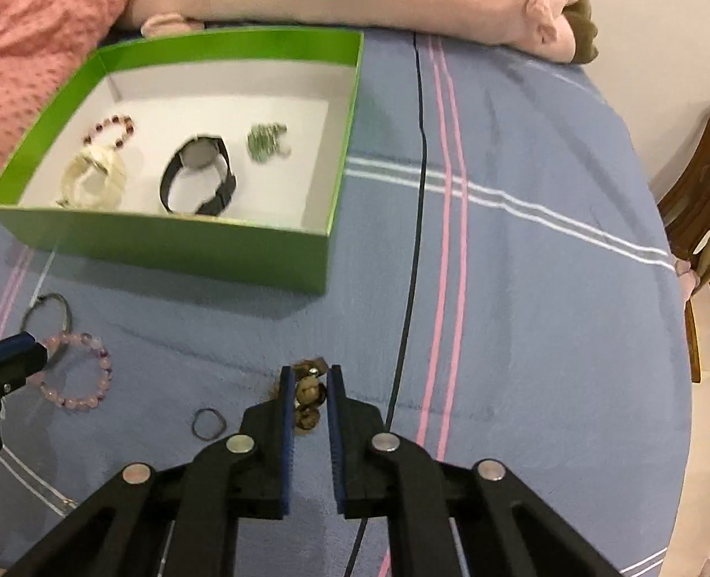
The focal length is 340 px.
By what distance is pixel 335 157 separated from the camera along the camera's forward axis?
0.257 metres

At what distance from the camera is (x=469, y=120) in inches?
11.87

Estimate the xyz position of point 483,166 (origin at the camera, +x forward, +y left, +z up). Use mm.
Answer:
(277, -115, 106)

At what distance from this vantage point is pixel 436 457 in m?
0.184

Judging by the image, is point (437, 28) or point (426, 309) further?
point (437, 28)

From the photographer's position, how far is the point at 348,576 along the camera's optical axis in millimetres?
151

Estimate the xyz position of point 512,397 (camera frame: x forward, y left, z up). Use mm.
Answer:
(203, -106, -71)

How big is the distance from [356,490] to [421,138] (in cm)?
28.5

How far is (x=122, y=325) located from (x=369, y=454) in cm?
20.0

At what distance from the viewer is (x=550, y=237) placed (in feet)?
0.841

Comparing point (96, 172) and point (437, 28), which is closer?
point (96, 172)

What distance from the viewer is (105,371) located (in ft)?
0.589

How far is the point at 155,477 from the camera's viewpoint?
0.056 m

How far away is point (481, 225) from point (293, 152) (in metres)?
0.159

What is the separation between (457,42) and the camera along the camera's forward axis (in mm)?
378

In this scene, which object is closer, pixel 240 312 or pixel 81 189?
pixel 240 312

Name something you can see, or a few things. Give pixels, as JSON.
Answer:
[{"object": "pale pink bead bracelet", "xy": [80, 373]}]

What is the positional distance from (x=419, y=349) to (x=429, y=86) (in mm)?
277
